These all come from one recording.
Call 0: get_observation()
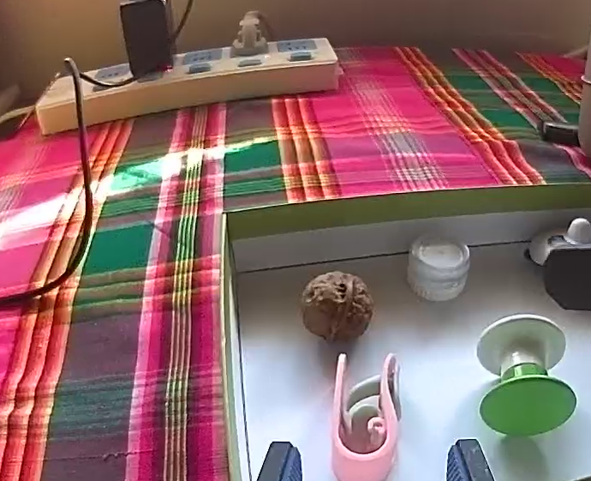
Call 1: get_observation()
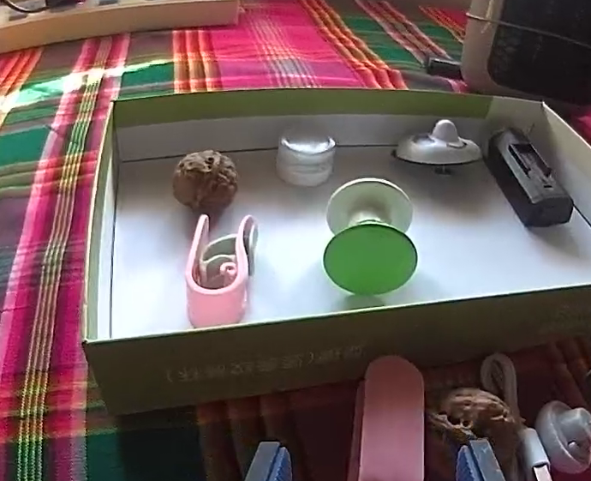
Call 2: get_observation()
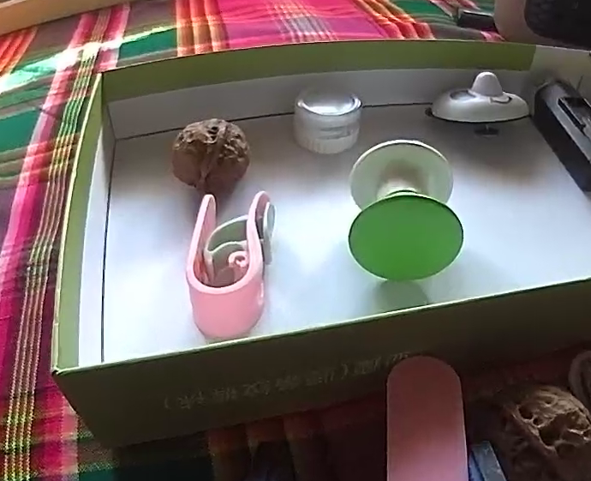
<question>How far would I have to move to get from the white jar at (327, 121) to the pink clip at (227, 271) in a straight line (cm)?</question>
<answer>The real-world distance between the white jar at (327, 121) and the pink clip at (227, 271) is approximately 8.2cm.</answer>
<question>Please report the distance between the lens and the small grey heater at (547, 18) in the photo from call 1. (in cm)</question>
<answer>Relative to the camera, the small grey heater at (547, 18) in the photo from call 1 sits at a depth of 30.9cm.</answer>
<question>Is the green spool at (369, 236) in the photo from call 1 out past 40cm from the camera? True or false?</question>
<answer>False.</answer>
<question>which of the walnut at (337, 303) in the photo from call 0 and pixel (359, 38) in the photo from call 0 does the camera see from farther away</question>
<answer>Of the walnut at (337, 303) in the photo from call 0 and pixel (359, 38) in the photo from call 0, the camera is farther from pixel (359, 38) in the photo from call 0.</answer>
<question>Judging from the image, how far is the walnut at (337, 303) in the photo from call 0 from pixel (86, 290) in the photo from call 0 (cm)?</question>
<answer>The distance separating the walnut at (337, 303) in the photo from call 0 and pixel (86, 290) in the photo from call 0 is roughly 13.0cm.</answer>
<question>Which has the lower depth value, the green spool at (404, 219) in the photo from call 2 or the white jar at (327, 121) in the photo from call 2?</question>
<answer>Between the green spool at (404, 219) in the photo from call 2 and the white jar at (327, 121) in the photo from call 2, the one closer to the camera is the green spool.</answer>
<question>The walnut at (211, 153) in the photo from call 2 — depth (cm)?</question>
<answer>The distance between the lens and the walnut at (211, 153) in the photo from call 2 is 17.7cm.</answer>
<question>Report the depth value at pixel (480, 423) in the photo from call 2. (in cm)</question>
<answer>Seen from the camera, pixel (480, 423) in the photo from call 2 lies at a depth of 11.2cm.</answer>
